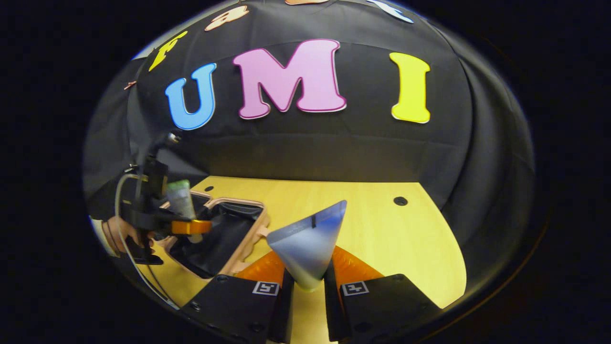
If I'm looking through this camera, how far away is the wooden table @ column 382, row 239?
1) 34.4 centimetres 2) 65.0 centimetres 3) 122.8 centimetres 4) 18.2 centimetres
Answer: 1) 34.4 centimetres
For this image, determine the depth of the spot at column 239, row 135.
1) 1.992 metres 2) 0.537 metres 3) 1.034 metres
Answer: 2) 0.537 metres
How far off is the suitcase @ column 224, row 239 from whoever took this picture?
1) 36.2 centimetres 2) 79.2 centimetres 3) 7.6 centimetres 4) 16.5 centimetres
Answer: 1) 36.2 centimetres
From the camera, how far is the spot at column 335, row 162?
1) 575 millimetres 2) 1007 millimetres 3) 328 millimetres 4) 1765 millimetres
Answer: 1) 575 millimetres
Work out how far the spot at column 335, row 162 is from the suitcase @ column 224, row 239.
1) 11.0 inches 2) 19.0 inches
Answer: 2) 19.0 inches
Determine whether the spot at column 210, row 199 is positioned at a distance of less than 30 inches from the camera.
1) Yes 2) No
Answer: 1) Yes
